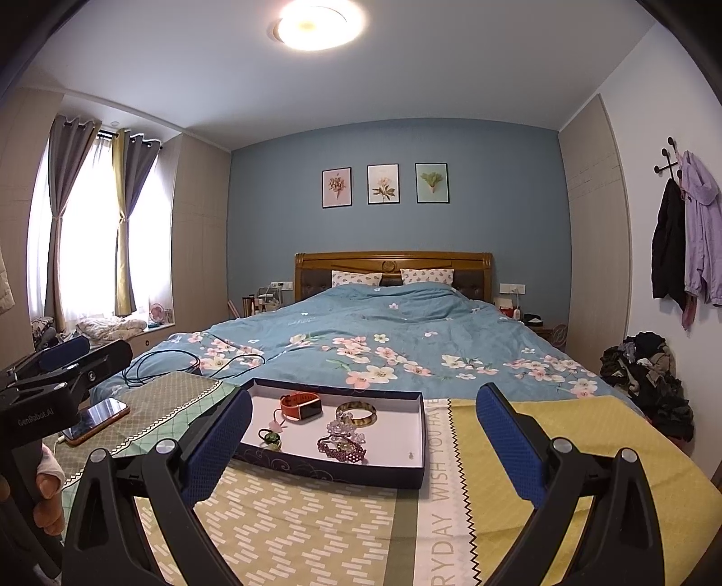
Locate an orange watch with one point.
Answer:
[301, 405]

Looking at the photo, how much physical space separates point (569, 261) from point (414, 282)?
62.78 inches

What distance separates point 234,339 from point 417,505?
1.165m

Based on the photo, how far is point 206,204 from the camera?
247.8cm

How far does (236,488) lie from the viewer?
0.235 meters

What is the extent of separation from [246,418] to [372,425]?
315mm

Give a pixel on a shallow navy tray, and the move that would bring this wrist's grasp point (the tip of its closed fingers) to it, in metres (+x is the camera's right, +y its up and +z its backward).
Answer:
(334, 471), offset (-0.031, -0.133, -0.130)

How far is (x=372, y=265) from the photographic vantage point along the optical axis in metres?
2.447

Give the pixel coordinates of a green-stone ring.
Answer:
(270,437)

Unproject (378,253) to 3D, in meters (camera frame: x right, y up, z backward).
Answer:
(0.148, 0.528, -2.457)

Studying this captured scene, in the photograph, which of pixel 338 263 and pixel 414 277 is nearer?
pixel 414 277

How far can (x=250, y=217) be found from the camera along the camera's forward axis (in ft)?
9.080

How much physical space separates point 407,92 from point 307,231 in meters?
1.650

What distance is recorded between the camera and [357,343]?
981 millimetres

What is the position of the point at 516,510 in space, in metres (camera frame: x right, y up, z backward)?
(0.153, -0.196, -0.190)

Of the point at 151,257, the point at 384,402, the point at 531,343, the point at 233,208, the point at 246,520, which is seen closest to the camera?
the point at 246,520

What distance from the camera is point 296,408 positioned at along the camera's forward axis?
0.387m

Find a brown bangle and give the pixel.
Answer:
(357, 413)

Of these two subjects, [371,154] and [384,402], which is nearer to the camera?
[384,402]

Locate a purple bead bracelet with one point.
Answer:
(341, 447)

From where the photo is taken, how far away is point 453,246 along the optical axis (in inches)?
92.38

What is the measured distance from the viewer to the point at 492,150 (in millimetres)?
2103

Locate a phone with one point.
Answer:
[96,420]
